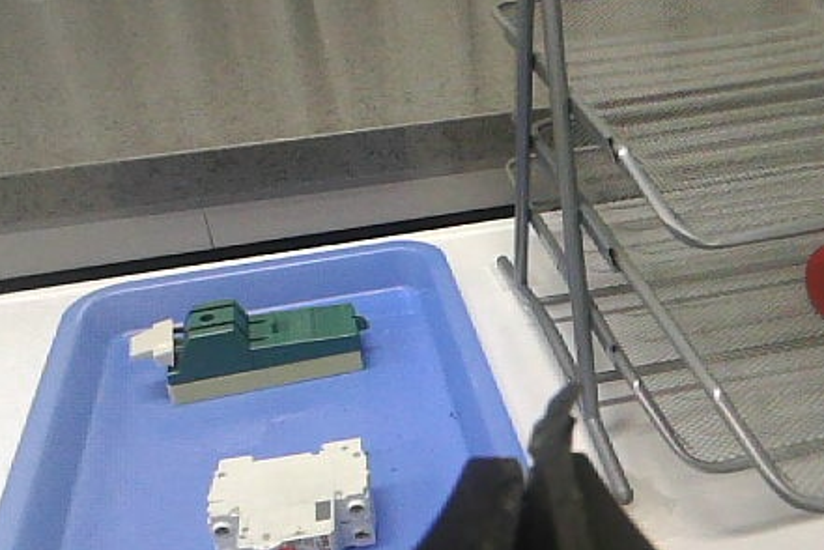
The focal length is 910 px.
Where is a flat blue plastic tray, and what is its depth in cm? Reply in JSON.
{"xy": [94, 459], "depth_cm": 53.3}
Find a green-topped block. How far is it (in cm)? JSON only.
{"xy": [260, 352], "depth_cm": 57.2}
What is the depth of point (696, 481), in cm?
49.7
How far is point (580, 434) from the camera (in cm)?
52.5
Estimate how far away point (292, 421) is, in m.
0.555
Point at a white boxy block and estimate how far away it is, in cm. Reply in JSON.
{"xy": [292, 506], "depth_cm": 43.9}
